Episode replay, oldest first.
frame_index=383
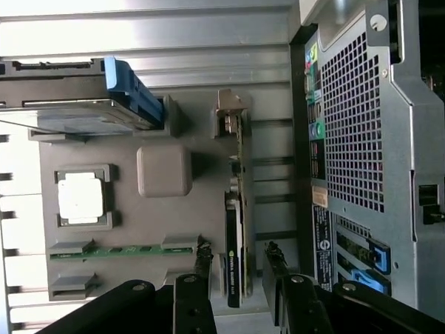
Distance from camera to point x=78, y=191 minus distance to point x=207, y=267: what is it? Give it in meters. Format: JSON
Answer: {"estimate_m": 0.159}
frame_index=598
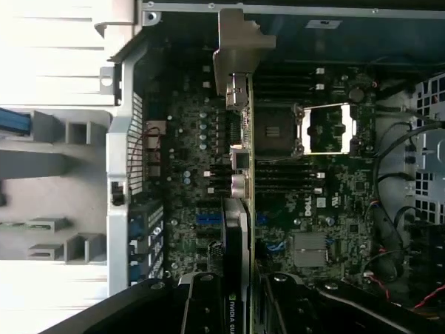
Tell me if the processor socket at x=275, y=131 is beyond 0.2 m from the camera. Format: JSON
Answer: {"estimate": true}
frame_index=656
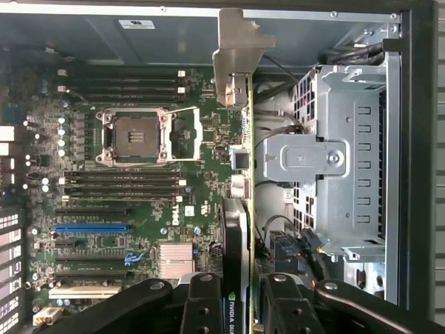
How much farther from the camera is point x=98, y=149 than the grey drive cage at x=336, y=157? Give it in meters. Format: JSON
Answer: {"estimate_m": 0.073}
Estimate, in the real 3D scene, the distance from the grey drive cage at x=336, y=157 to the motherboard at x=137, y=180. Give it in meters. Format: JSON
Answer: {"estimate_m": 0.239}
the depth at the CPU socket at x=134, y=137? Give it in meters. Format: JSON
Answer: {"estimate_m": 0.373}
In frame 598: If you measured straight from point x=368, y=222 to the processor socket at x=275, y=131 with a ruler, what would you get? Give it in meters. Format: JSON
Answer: {"estimate_m": 0.179}
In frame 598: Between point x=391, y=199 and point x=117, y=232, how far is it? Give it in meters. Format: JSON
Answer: {"estimate_m": 0.366}
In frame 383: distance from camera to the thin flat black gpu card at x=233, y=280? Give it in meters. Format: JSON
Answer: {"estimate_m": 0.231}
